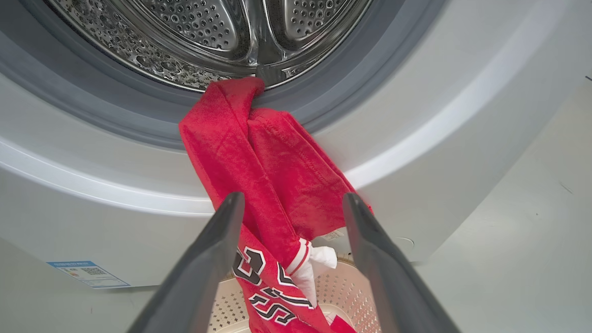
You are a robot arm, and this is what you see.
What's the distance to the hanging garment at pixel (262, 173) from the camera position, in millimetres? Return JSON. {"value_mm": 207}
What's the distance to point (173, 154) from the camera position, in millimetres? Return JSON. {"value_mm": 238}
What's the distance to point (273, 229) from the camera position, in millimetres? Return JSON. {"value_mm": 219}
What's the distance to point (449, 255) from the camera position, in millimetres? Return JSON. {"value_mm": 509}
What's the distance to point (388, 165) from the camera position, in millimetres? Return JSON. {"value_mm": 241}
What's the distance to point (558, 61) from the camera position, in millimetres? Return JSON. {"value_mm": 173}
